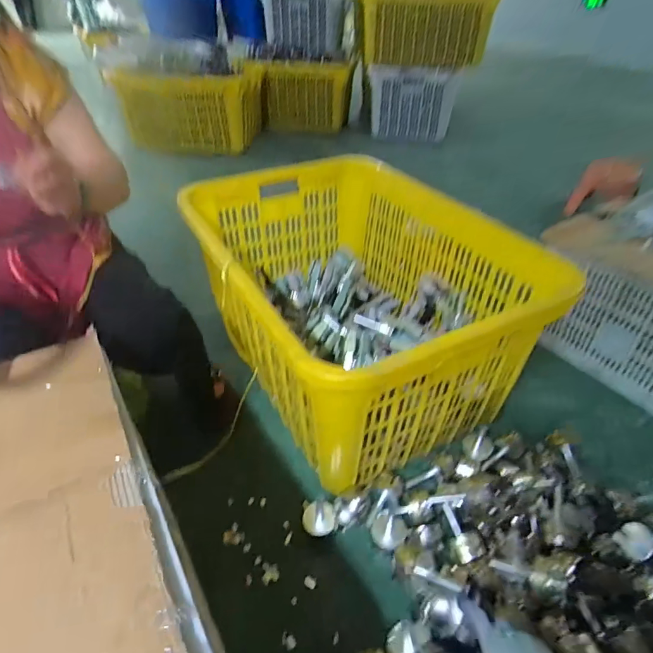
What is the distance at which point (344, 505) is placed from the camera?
0.881 meters

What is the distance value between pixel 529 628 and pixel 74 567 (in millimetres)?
669

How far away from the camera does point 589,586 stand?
2.410 feet

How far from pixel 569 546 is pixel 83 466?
795mm

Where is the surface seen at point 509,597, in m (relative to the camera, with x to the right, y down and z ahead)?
(0.296, 0.439, 0.718)

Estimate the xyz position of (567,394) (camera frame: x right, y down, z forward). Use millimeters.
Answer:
(765, 216, 1407)

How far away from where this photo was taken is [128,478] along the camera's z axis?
1.557 ft

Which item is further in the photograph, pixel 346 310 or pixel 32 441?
pixel 346 310

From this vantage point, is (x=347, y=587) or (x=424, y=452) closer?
(x=347, y=587)

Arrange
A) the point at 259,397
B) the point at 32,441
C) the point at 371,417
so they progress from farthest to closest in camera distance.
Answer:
the point at 259,397, the point at 371,417, the point at 32,441

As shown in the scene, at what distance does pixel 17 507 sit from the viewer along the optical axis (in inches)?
17.85

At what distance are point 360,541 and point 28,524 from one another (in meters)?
0.594

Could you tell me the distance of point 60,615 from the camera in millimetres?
377

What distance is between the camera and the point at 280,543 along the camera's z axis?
83.5cm

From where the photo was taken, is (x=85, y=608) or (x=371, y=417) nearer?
(x=85, y=608)

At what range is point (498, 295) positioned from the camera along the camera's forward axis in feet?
3.488

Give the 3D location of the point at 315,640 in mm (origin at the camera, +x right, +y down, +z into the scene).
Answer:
(-18, 513, 724)

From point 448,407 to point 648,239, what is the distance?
932 mm

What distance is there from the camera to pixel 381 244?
1.414m

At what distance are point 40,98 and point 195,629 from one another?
33.05 inches

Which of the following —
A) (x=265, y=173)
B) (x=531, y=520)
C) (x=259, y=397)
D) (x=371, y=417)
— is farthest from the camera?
(x=265, y=173)

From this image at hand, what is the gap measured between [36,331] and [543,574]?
0.956 m

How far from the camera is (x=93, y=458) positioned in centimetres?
49.8
